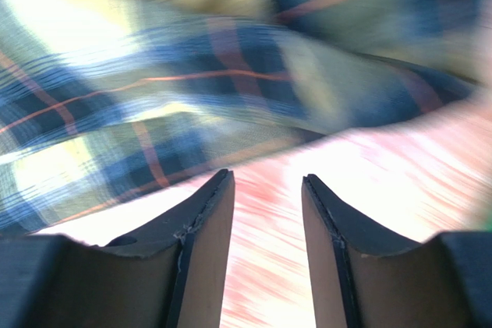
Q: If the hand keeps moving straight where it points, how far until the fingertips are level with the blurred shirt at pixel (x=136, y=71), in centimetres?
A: 7.5 cm.
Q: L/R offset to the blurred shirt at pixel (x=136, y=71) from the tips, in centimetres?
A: 7.8 cm to the left.
